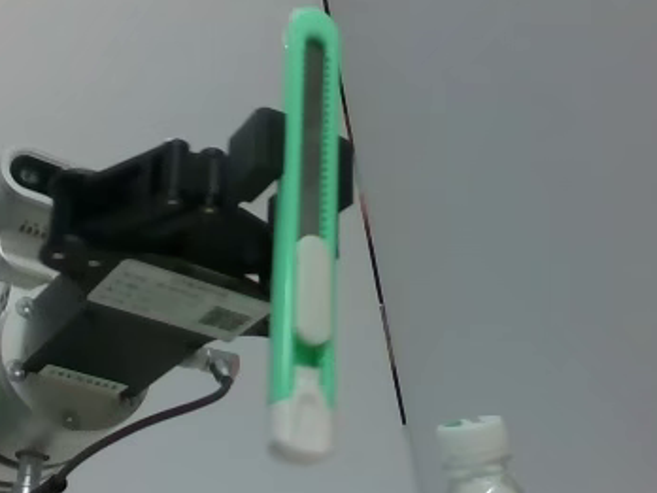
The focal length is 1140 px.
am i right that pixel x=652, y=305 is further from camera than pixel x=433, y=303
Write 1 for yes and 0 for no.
0
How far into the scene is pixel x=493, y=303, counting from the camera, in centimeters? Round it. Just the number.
88
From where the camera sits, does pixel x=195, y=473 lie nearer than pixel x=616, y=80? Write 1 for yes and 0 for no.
0
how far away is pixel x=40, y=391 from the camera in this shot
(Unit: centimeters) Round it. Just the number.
46
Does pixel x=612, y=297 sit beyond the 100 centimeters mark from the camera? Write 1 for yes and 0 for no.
0
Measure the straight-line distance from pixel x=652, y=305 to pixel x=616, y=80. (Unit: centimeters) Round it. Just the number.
14
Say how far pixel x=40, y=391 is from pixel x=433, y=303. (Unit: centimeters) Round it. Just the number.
53
